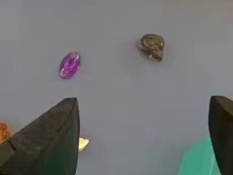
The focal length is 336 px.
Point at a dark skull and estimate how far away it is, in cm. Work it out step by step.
Position in the image: (151, 46)
Endpoints: (138, 47), (164, 47)
Size in pixels = 164 − 138 = 26 px
True size ≈ 2.2 cm
Depth = focal length × true size ÷ size in pixels = 336 × 2.2 ÷ 26 = 28.4 cm
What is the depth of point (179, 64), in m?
0.295
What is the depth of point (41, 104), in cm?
26.2
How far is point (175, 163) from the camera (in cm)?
26.8
